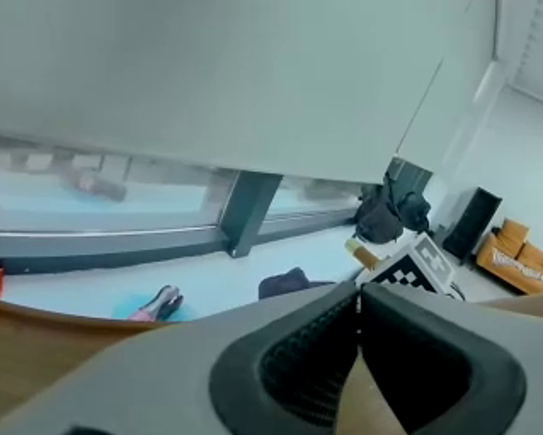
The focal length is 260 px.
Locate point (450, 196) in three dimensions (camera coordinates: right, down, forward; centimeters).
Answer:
(244.3, -20.1, 299.3)

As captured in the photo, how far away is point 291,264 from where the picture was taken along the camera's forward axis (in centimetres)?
105.4

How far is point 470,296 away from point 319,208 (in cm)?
211.5

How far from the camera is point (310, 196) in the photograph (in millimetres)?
1659

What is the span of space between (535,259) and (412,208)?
231.3 centimetres

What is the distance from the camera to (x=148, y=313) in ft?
1.894

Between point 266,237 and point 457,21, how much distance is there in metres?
1.557

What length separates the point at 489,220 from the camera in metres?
2.583

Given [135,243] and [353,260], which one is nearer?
[135,243]

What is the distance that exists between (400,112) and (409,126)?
228mm

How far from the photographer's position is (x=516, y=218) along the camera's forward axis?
246.0cm

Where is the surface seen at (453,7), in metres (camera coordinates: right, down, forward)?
(0.876, -1.063, 0.792)

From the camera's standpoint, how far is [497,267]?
8.047ft

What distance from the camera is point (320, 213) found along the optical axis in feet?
4.851

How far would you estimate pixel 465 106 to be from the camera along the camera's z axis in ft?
6.401

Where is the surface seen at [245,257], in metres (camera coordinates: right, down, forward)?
(-0.093, 0.145, 0.982)

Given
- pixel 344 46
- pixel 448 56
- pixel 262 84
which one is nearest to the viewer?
pixel 262 84

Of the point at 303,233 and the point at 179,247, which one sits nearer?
the point at 179,247

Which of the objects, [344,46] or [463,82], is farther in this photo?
[463,82]

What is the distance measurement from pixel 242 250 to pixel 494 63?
3.443 meters

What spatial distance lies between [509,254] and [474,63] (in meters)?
2.591

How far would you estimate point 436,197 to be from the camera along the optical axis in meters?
2.668

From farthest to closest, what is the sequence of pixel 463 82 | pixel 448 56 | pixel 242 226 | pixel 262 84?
pixel 463 82
pixel 448 56
pixel 242 226
pixel 262 84
